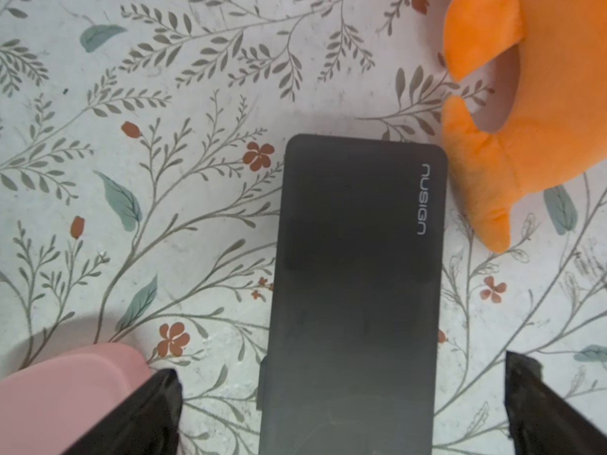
Q1. Tell me whether the pink case at pixel (22,422) is left or right of the end effector.
A1. Left.

Q2. The black case at pixel (345,399): how far in front of the fingers, along the direction the hand points? No need to be exact.
A2. 1 inch.

Q3. Is the gripper going to be short of the pink case at pixel (22,422) even after moving 0.7 inches in the direction it points? Write 1 for yes and 0 for no.
A3. 1

